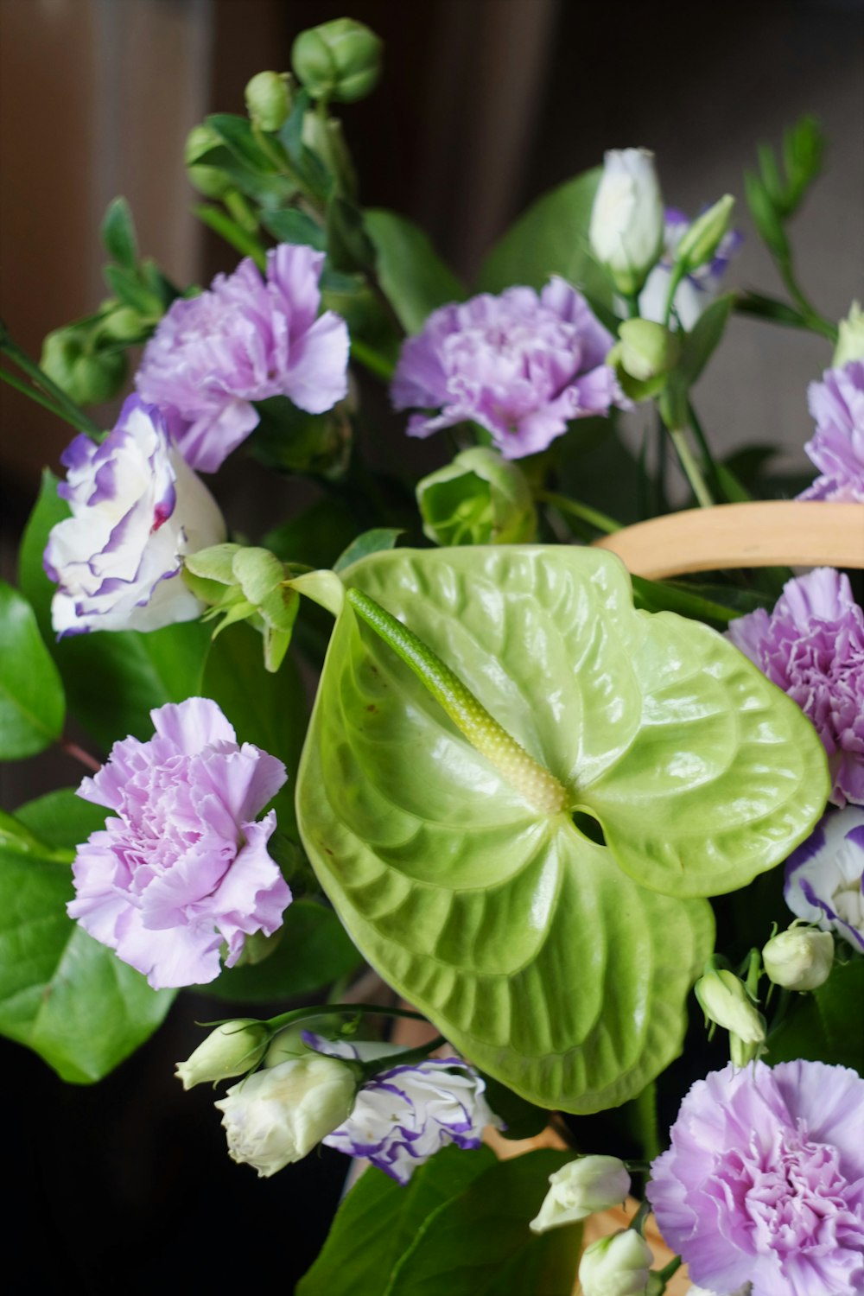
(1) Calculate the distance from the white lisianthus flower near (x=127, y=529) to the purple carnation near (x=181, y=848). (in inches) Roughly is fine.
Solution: 3 inches
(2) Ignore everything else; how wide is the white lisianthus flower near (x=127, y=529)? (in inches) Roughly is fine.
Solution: 2 inches
